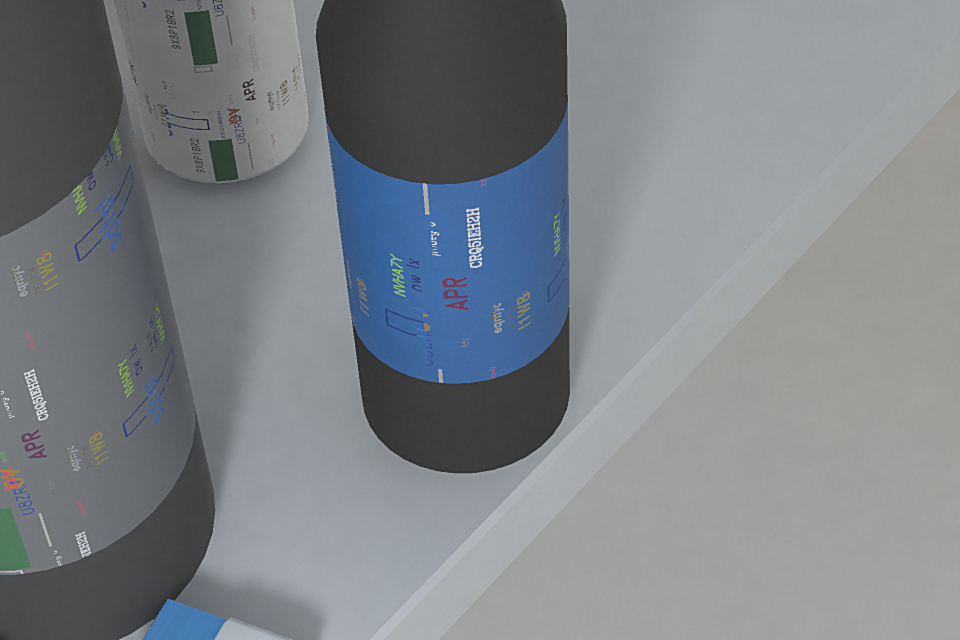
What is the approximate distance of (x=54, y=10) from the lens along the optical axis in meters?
0.417

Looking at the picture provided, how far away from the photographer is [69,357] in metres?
0.474

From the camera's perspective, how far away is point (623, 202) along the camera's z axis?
652 millimetres

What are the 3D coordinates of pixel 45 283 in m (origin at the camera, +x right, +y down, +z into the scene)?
(-0.094, -0.008, 0.455)

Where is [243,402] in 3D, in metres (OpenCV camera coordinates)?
(-0.068, 0.024, 0.606)

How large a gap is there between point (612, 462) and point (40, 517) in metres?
1.060

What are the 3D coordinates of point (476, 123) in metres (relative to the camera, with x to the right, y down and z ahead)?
(-0.001, -0.045, 0.486)

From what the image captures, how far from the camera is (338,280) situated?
635mm

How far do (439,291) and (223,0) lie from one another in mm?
131

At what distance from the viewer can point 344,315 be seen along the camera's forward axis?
2.054ft

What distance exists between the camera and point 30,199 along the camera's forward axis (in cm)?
43.7

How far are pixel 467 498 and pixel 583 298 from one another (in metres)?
0.080

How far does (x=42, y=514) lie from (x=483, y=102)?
14.5 centimetres

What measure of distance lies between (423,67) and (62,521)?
14.2 centimetres

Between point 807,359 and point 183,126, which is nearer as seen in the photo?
point 183,126

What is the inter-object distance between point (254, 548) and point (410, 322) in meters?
0.082

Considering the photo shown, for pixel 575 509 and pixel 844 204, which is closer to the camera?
pixel 844 204

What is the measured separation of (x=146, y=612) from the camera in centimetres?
55.5

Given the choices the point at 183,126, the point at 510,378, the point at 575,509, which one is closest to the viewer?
the point at 510,378

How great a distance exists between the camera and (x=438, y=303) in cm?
53.2

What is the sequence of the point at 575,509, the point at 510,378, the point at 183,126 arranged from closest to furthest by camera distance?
the point at 510,378 → the point at 183,126 → the point at 575,509

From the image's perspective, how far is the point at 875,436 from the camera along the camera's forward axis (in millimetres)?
1552
